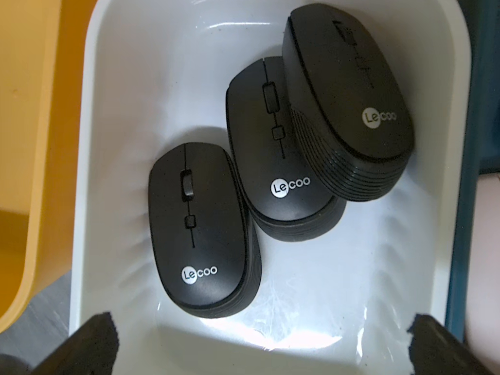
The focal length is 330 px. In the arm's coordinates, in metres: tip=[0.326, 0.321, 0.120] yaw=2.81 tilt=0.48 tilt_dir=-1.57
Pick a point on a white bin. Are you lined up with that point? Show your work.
White bin: at (301, 366)
Spot straight below the gripper: (278, 240)
Gap right in the picture ≈ 0.012 m
Gap up in the picture ≈ -0.079 m
Picture right, in the arm's axes = (cos(yaw), sin(yaw)) = (cos(2.81), sin(2.81)) = (-0.946, 0.326)
Picture up, in the arm's axes = (-sin(yaw), cos(yaw)) = (-0.326, -0.946)
Move = gap right × picture right + gap up × picture up = 0.012 × (-0.946, 0.326) + (-0.079) × (-0.326, -0.946) = (0.014, 0.079) m
Target = tip + move = (0.326, 0.321) + (0.014, 0.079) = (0.340, 0.400) m
Length of the move = √(0.014² + 0.079²) = 0.080 m
Lined up (within 0.02 m)? 0.080 ≥ 0.02, so no
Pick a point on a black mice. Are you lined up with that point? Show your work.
Black mice: at (294, 207)
Spot straight below the gripper: (278, 240)
Gap right in the picture ≈ 0.009 m
Gap up in the picture ≈ 0.020 m
Picture right, in the arm's axes = (cos(yaw), sin(yaw)) = (cos(2.81), sin(2.81)) = (-0.946, 0.326)
Picture up, in the arm's axes = (-sin(yaw), cos(yaw)) = (-0.326, -0.946)
Move = gap right × picture right + gap up × picture up = 0.009 × (-0.946, 0.326) + 0.020 × (-0.326, -0.946) = (-0.015, -0.016) m
Target = tip + move = (0.326, 0.321) + (-0.015, -0.016) = (0.311, 0.305) m
Length of the move = √((-0.015)² + (-0.016)²) = 0.022 m
Lined up (within 0.02 m)? 0.022 ≥ 0.02, so no
